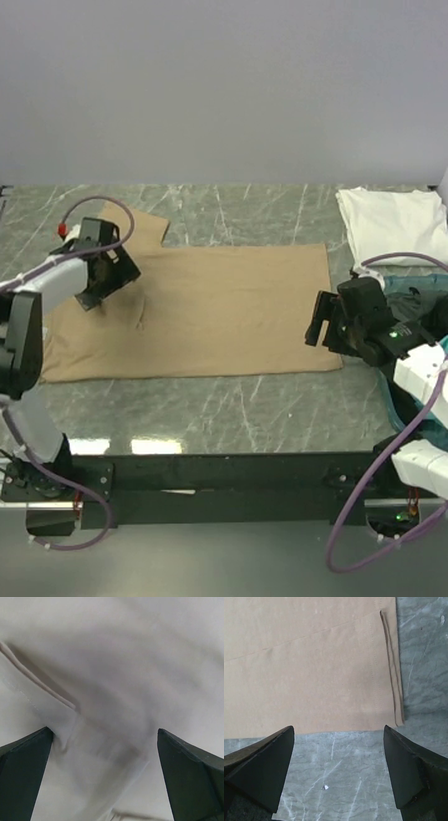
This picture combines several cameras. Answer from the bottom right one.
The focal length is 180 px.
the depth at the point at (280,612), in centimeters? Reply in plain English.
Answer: The z-distance from the camera to the point at (280,612) is 24 cm.
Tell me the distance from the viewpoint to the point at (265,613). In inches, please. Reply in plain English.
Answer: The z-distance from the camera to the point at (265,613) is 10 in.
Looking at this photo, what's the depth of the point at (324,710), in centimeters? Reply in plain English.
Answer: The z-distance from the camera to the point at (324,710) is 25 cm.
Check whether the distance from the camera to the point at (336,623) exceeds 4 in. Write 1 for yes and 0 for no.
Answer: 1
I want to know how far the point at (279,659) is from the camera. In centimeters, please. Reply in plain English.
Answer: Seen from the camera, the point at (279,659) lies at a depth of 25 cm.
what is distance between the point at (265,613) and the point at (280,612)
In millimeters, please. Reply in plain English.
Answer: In the real scene, the point at (265,613) and the point at (280,612) are separated by 23 mm, point to point.
